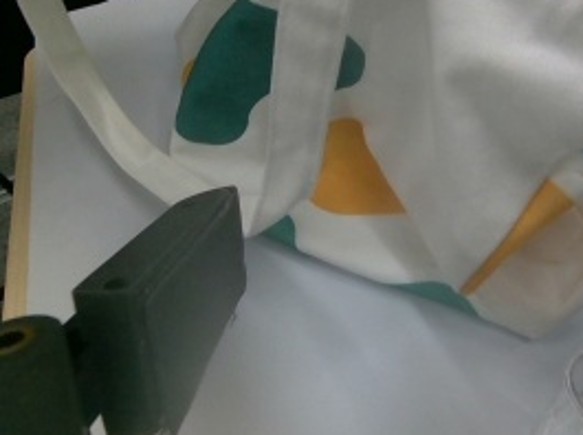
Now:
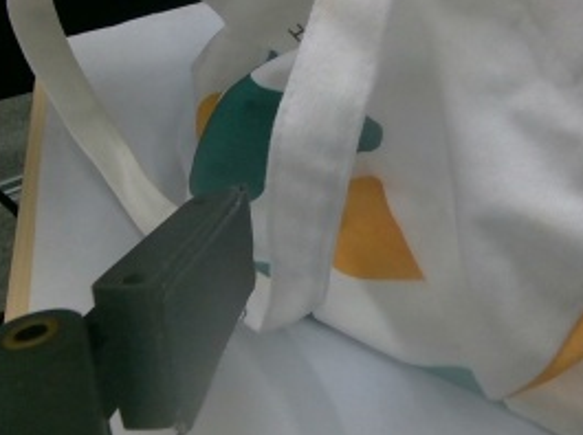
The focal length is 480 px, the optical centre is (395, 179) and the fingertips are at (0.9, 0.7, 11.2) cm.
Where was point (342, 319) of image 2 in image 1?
[325, 250]
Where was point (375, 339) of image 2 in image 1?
[355, 265]
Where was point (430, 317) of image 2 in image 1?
[405, 242]
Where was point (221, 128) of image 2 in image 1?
[208, 59]
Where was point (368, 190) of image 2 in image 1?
[347, 133]
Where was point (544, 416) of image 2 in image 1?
[512, 316]
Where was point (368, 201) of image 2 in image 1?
[347, 143]
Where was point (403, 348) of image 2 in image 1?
[380, 270]
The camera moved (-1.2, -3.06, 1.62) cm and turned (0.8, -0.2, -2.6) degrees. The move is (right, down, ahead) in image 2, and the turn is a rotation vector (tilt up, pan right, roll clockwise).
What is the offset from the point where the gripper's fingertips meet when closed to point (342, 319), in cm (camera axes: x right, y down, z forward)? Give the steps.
Match in image 1: (325, 250)
Lens distortion: small
Corrected for the turn = (325, 250) rotated by (-0.8, 0.2, 2.6) degrees = (323, 254)
Parallax in y = 254 − 319 = -65 px
Pixels from centre = 254 − 179 = 75 px
Depth = (focal length × move down − pixels from centre × move ahead) / parallax = (480 × (-3.06) − 75 × 1.62) / (-65) = (-1468.8 − 121.5) / (-65) = -1590.3 / (-65) = 24.5 cm
Right of the camera = (x − centre x) × depth / focal length = (342 − 395) × 24.5 / 480 = -2.7 cm
Down from the camera = (y − centre y) × depth / focal length = (319 − 179) × 24.5 / 480 = 7.1 cm
Offset = (right, down, depth) − fingertips = (-2.7, 7.1, 24.5) − (0.9, 0.7, 11.2) = (-3.6, 6.4, 13.3) cm
Is that point where the fingertips would close? no
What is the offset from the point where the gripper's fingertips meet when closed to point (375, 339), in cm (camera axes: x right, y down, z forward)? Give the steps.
Match in image 1: (355, 265)
Lens distortion: small
Corrected for the turn = (355, 265) rotated by (-0.8, 0.2, 2.6) degrees = (353, 270)
Parallax in y = 270 − 339 = -69 px
Pixels from centre = 270 − 179 = 91 px
Depth = (focal length × move down − pixels from centre × move ahead) / parallax = (480 × (-3.06) − 91 × 1.62) / (-69) = (-1468.8 − 147.42) / (-69) = -1616.22 / (-69) = 23.4 cm
Right of the camera = (x − centre x) × depth / focal length = (375 − 395) × 23.4 / 480 = -1.0 cm
Down from the camera = (y − centre y) × depth / focal length = (339 − 179) × 23.4 / 480 = 7.8 cm
Offset = (right, down, depth) − fingertips = (-1.0, 7.8, 23.4) − (0.9, 0.7, 11.2) = (-1.9, 7.1, 12.2) cm
Is that point where the fingertips would close? no
